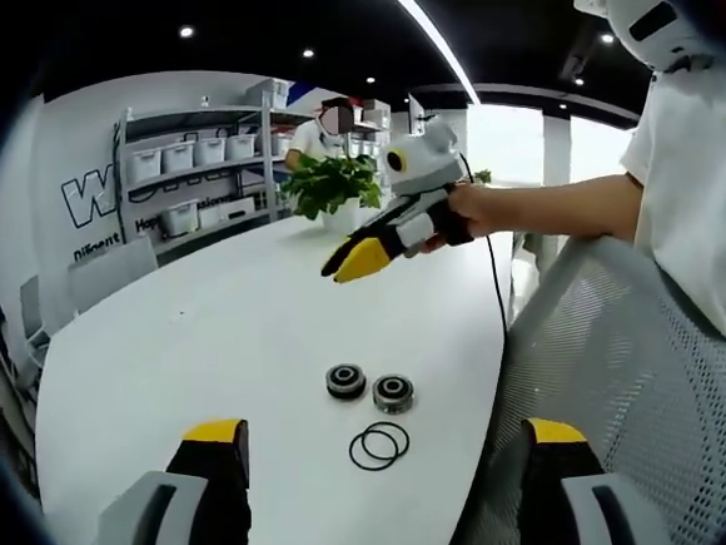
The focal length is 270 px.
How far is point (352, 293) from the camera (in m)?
0.494
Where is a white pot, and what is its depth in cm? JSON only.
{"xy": [343, 222], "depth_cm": 91.7}
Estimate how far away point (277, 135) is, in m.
2.187
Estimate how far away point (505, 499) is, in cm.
15.5
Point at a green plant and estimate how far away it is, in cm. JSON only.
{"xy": [321, 184], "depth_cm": 81.2}
